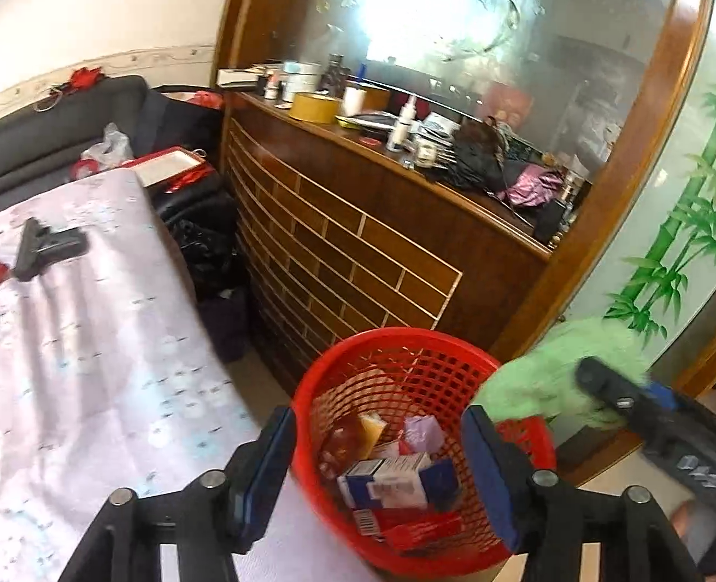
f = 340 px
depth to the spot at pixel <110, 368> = 23 cm
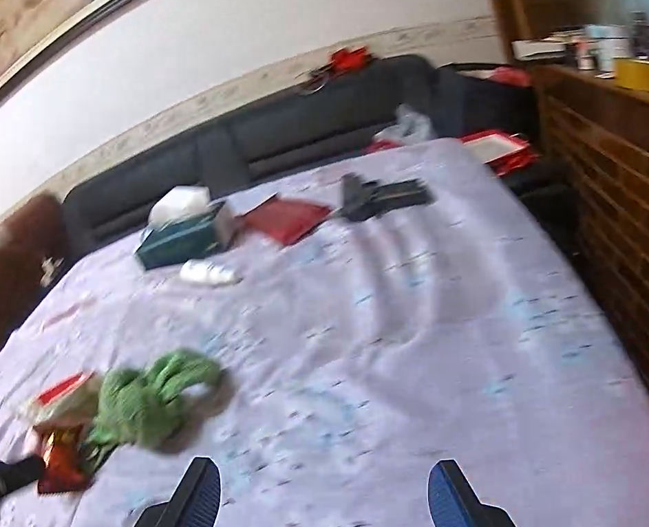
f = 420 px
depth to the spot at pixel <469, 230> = 44 cm
